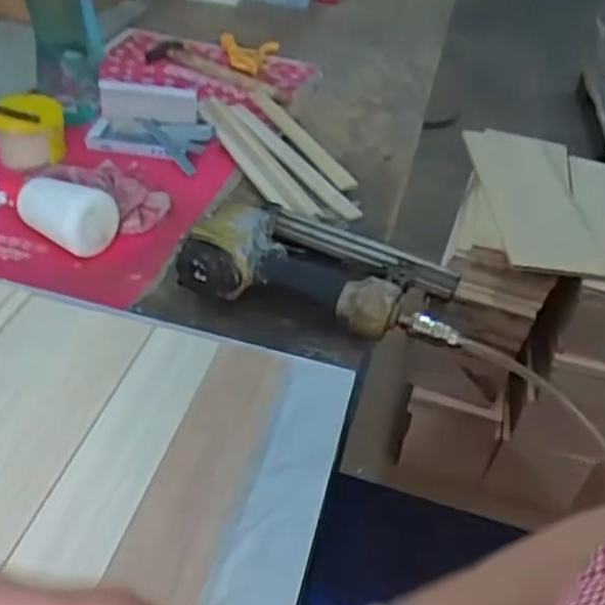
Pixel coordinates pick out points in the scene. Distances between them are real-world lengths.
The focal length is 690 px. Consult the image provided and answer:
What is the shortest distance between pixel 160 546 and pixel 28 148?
515 millimetres

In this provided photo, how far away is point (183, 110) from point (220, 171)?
0.403 feet

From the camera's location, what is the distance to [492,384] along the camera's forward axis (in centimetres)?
72.7

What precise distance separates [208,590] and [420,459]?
0.438 metres

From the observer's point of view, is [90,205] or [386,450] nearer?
[90,205]

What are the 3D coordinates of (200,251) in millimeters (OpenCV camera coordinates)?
(-89, -45, 596)

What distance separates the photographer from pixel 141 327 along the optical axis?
575mm

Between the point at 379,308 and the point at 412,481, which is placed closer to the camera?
the point at 379,308

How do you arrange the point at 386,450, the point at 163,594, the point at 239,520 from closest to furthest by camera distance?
1. the point at 163,594
2. the point at 239,520
3. the point at 386,450

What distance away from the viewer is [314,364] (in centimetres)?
57.1

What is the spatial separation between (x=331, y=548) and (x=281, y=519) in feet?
1.232

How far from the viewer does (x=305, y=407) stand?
20.82 inches

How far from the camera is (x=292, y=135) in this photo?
893 mm

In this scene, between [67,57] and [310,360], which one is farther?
[67,57]

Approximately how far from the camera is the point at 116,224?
683 millimetres

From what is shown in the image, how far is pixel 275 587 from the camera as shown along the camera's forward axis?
42.4 centimetres

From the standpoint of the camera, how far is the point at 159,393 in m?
0.518

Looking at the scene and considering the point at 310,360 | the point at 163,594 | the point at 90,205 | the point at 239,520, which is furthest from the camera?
the point at 90,205

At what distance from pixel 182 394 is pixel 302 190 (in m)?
0.352

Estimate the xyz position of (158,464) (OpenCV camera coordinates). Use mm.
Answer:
(-100, 112, 474)

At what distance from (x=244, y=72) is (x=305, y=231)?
461 millimetres

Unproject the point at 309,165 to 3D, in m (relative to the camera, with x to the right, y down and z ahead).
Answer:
(0.008, -0.167, 0.837)

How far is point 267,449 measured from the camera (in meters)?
0.496
